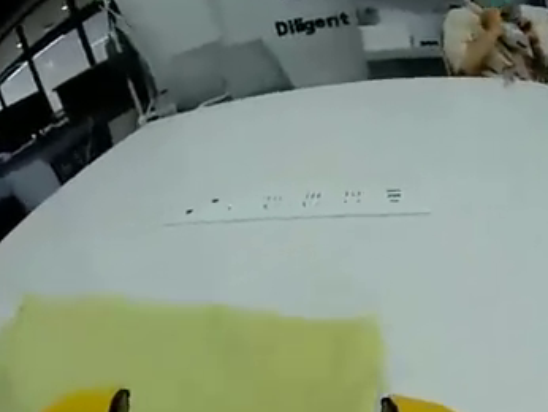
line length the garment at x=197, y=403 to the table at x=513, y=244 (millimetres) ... 263
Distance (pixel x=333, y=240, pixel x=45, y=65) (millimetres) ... 4385
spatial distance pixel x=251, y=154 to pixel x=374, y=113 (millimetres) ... 234
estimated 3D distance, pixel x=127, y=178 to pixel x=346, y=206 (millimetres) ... 429
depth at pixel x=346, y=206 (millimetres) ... 323
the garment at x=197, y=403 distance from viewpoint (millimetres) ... 166
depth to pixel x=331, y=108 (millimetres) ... 632
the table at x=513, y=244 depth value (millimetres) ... 221
